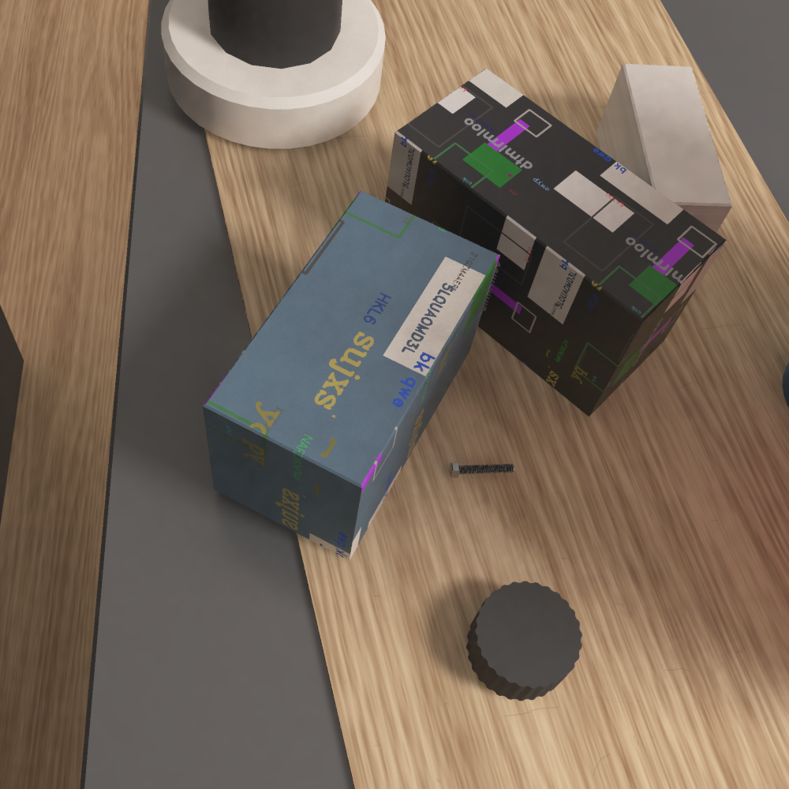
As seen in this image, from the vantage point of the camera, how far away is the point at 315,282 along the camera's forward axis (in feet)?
1.234

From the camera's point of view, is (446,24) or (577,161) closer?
(577,161)

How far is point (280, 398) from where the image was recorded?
1.144 ft

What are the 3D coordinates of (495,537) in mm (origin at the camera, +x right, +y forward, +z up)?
(42, 408, -60)

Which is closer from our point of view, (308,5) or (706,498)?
(706,498)

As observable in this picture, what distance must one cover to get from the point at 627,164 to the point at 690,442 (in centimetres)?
14.4

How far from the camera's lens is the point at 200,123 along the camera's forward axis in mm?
501

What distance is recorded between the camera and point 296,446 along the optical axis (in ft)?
1.114

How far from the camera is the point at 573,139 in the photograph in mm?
421

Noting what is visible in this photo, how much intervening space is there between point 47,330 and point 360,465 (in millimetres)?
961

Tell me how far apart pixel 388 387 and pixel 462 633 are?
10.6 cm

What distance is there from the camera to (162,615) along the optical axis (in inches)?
14.99

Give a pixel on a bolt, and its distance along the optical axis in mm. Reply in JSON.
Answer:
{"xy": [479, 469], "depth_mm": 419}

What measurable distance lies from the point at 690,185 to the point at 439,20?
0.200 meters

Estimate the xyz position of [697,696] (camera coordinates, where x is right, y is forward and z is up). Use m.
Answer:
(0.119, 0.383, -0.119)

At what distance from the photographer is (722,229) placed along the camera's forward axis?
1.668 ft

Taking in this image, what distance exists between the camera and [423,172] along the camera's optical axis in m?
0.417

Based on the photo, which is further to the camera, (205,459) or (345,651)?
(205,459)
